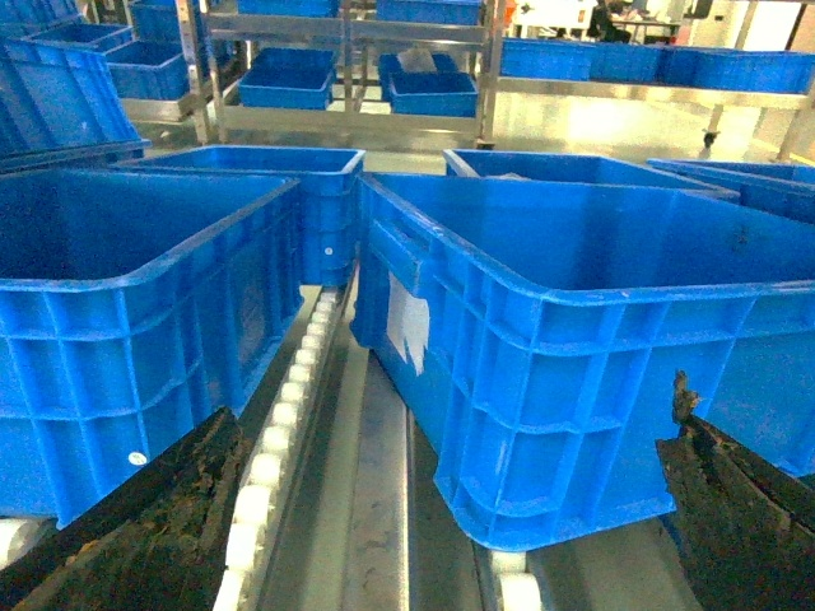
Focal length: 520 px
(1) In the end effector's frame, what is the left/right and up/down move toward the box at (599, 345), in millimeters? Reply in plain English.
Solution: In the gripper's frame, pointing the fingers straight at the box at (599, 345) calls for a shift of 77 mm to the right and 66 mm down.
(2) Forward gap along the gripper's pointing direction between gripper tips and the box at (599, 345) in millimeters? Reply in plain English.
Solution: The gripper's remaining advance to be level with the box at (599, 345) is 128 mm.
